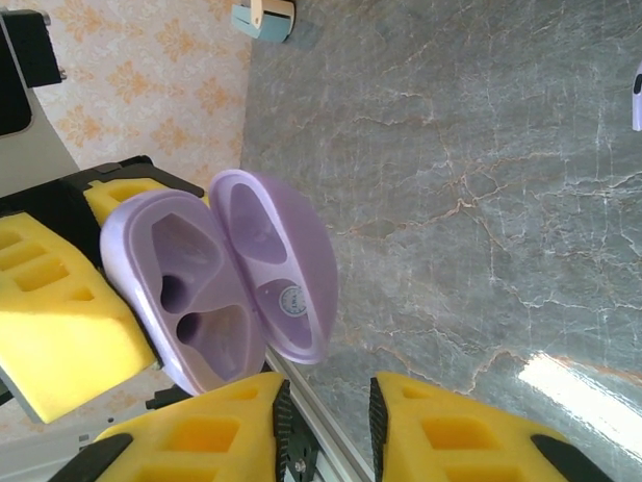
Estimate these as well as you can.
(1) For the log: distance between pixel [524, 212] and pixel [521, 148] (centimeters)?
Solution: 3.6 cm.
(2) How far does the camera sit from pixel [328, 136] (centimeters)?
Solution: 40.6 cm.
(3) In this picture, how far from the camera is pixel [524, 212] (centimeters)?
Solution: 22.3 cm.
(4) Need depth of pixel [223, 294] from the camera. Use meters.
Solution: 0.093 m.
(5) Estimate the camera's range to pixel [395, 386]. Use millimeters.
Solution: 80 mm.
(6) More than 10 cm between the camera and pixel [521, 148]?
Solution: Yes.
